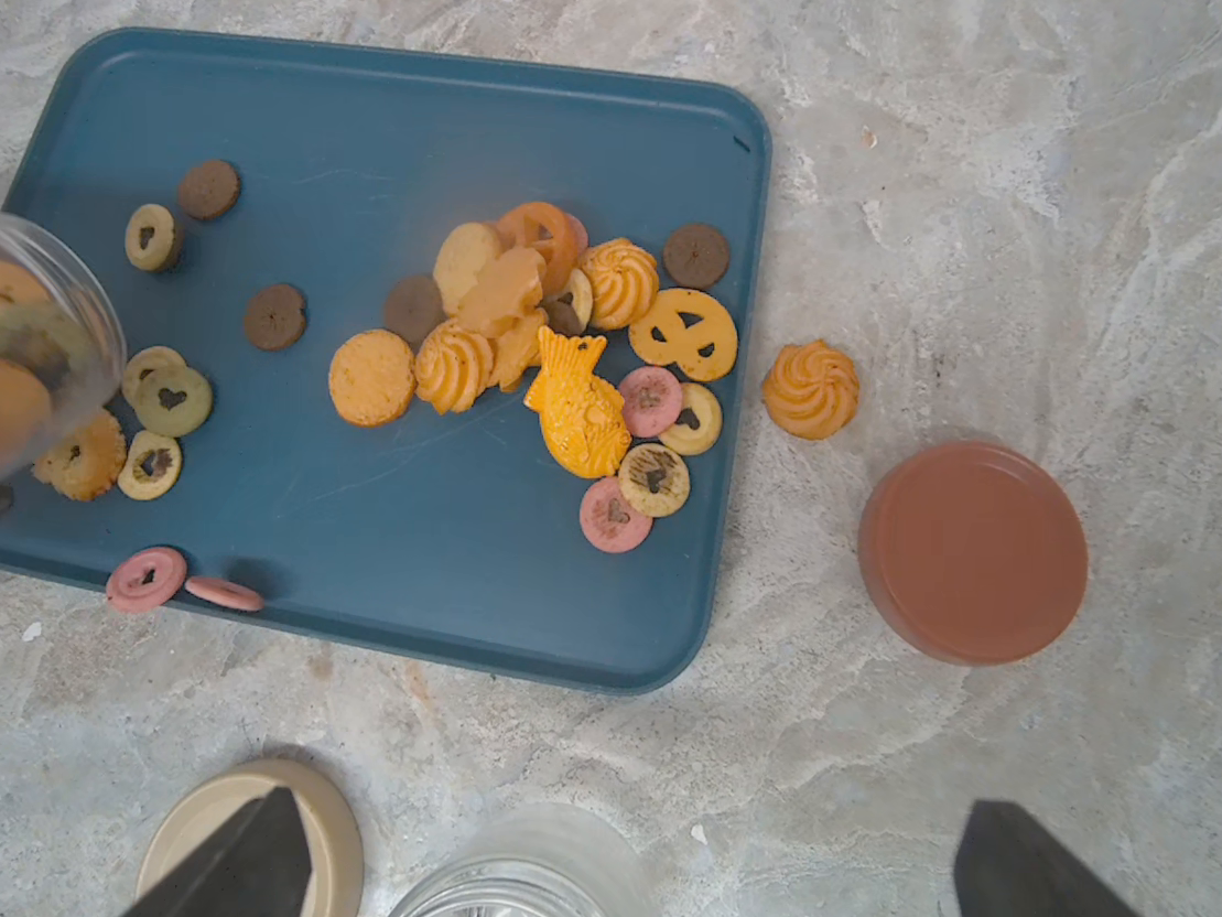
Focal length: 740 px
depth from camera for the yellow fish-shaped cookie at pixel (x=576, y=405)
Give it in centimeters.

31.0 cm

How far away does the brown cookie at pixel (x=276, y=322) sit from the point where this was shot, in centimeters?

35.5 cm

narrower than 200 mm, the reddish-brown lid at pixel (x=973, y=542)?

Yes

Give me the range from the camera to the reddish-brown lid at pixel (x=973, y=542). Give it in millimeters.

293 mm

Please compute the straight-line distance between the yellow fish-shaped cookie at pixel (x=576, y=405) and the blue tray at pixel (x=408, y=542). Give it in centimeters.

9.5 cm

